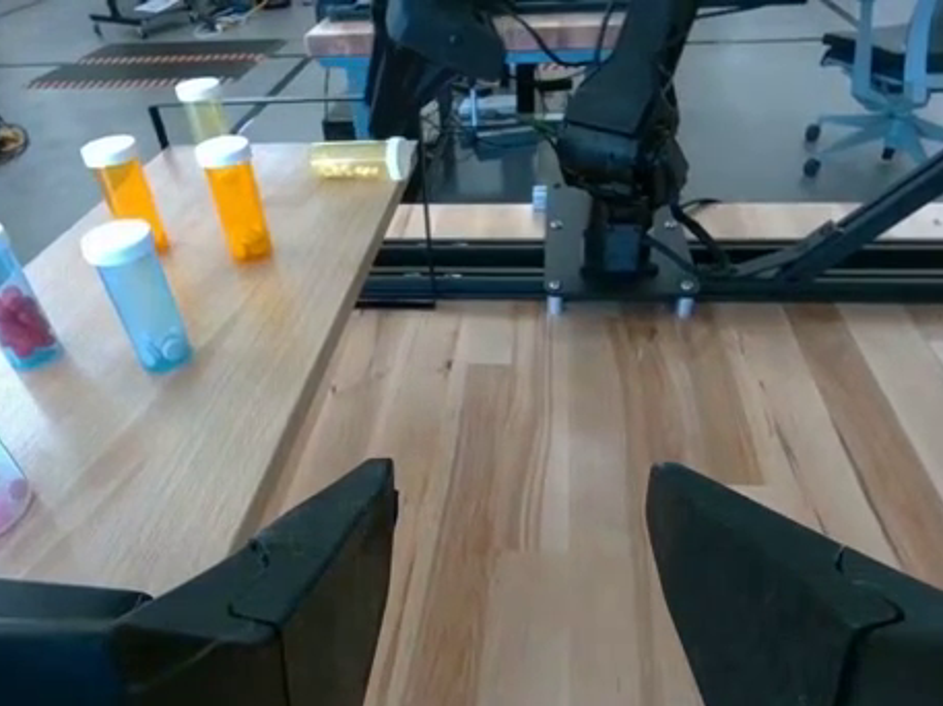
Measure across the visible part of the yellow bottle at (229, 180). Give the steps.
Physical span ≈ 6.3 cm
Edges: (219, 136), (249, 259)
Apparent span = sqrt((249 - 219)^2 + (259 - 136)^2) = 127 px
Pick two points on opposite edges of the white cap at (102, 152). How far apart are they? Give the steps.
Physical span ≈ 2.5 cm
Edges: (83, 156), (134, 146)
Apparent span = sqrt((134 - 83)^2 + (156 - 146)^2) = 52 px
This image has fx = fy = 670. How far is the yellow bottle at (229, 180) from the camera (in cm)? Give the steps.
Depth = focal length * physical span / apparent span = 670 * 6.3 / 127 = 33.2 cm
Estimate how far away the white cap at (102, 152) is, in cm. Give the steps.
Depth = focal length * physical span / apparent span = 670 * 2.5 / 52 = 32.2 cm
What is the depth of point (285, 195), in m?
0.43
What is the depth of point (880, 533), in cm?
37.7
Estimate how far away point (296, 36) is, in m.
4.48
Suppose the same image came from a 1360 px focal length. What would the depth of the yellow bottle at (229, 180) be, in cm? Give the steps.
Depth = focal length * physical span / apparent span = 1360 * 6.3 / 127 = 67.5 cm
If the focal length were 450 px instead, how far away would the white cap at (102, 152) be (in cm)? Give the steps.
Depth = focal length * physical span / apparent span = 450 * 2.5 / 52 = 21.6 cm
